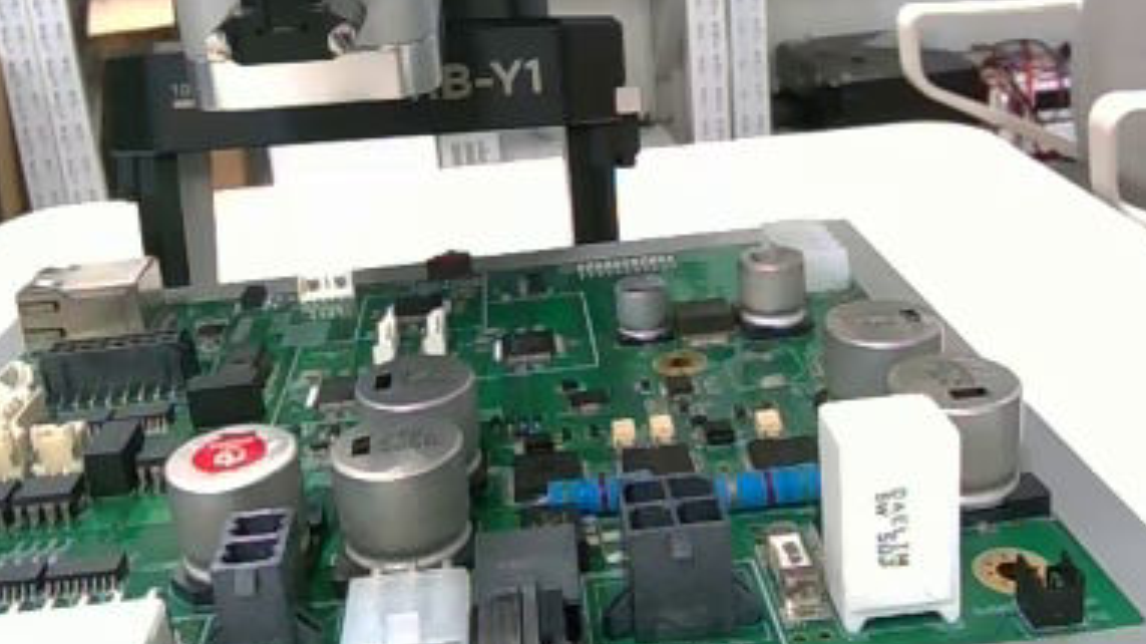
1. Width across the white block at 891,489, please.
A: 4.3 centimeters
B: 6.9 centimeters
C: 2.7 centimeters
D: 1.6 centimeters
D
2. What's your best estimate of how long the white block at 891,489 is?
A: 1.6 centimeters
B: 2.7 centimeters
B
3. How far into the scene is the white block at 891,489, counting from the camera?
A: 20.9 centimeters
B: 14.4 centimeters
B
